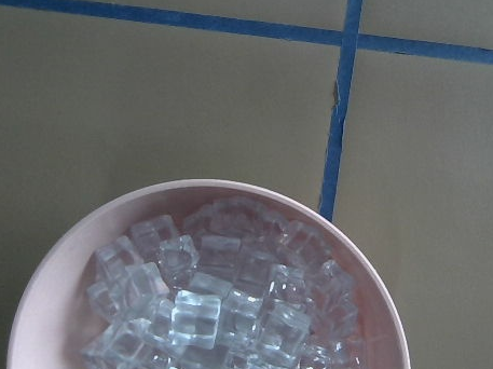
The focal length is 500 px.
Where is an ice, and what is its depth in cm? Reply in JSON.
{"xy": [196, 311], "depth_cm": 26.4}
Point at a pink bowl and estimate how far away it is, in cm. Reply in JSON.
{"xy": [55, 322], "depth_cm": 27.6}
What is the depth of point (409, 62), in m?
0.34
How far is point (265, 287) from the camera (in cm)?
29.0
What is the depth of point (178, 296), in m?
0.27
